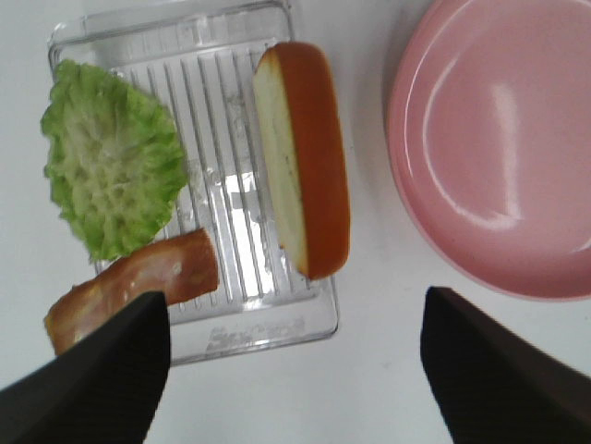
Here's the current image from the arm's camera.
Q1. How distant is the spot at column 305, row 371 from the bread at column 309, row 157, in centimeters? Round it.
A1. 20 centimeters.

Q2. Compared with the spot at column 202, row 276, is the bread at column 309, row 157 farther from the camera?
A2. No.

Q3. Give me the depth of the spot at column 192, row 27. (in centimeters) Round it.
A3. 29 centimeters.

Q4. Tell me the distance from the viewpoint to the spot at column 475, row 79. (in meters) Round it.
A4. 0.29 meters.

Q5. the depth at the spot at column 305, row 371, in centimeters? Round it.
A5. 32 centimeters.

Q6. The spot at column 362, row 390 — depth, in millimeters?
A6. 318 millimeters.

